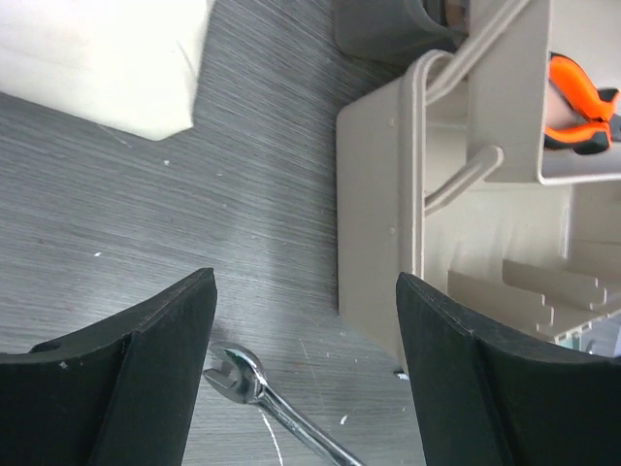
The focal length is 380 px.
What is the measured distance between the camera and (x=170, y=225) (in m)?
0.259

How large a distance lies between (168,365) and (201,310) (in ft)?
0.101

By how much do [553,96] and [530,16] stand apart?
0.092 metres

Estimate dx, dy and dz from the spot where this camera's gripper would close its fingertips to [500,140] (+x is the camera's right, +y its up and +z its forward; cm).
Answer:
(10.3, 6.7, 5.2)

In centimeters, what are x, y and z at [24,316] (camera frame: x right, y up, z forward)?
(-16.8, -4.8, 22.1)

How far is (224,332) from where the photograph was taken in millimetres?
287

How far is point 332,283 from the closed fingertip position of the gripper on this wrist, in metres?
0.188

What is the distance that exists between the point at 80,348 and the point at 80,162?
0.636 feet

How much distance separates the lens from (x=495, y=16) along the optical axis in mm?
193

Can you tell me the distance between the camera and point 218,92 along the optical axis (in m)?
0.267

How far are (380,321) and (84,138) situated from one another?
22.5cm

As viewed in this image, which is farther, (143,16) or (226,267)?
(226,267)

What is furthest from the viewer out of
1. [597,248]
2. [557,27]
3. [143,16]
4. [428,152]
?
[597,248]

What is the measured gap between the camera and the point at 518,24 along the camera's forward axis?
0.625 feet

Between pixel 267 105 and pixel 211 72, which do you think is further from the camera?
pixel 267 105

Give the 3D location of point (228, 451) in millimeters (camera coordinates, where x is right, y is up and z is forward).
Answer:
(-65, -172, 298)

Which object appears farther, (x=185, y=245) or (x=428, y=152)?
(x=428, y=152)

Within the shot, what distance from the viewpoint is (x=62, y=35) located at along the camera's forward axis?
18.8 cm

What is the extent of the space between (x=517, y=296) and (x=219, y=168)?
0.281 m

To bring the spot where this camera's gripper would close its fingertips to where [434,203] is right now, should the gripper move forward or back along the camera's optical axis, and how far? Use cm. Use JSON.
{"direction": "forward", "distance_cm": 8.1}

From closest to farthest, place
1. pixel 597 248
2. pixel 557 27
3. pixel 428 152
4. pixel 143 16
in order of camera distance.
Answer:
pixel 143 16
pixel 557 27
pixel 428 152
pixel 597 248

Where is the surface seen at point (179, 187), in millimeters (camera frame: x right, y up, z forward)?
(-89, 32, 260)

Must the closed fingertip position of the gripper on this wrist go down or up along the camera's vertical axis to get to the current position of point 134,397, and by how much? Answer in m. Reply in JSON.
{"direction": "down", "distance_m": 0.018}

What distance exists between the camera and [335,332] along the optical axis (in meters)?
0.341

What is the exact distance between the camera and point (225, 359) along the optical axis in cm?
28.6

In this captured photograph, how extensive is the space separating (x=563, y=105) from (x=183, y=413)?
0.297 metres

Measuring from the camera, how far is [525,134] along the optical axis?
0.191 meters
